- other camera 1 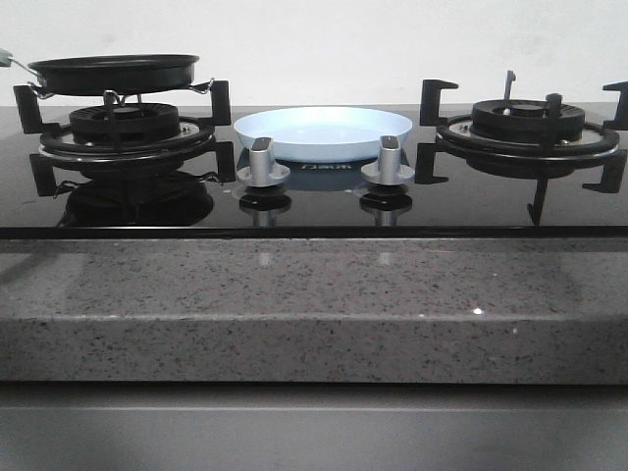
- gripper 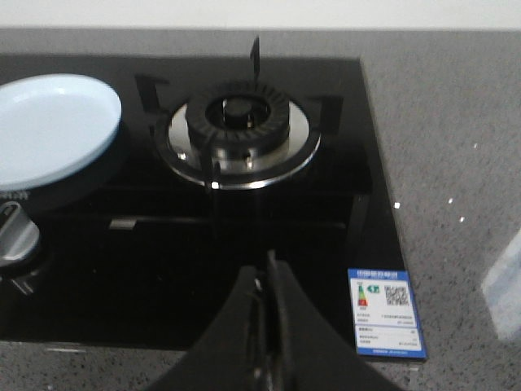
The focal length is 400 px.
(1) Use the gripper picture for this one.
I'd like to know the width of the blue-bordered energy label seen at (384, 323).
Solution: 1.8in
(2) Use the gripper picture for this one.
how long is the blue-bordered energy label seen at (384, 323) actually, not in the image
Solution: 2.6in
